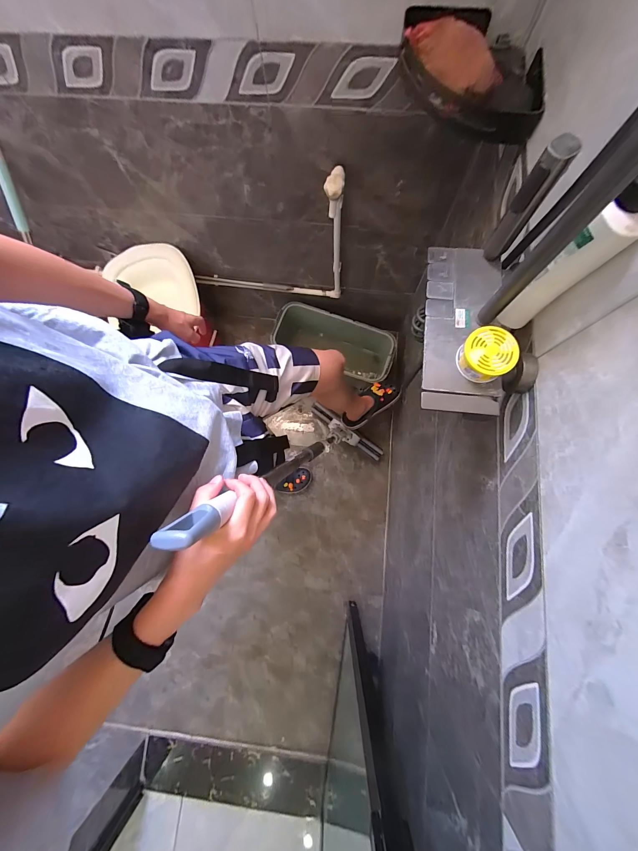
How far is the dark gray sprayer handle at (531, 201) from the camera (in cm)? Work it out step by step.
Endpoints: (573, 135), (485, 258)
Actual span ≈ 18.9 cm
Span in the image = √((573 − 485)² + (258 − 135)²) = 151 px
Focal length ≈ 300 px
Depth = focal length × actual span / span in the image = 300 × 18.9 / 151 = 37.5 cm
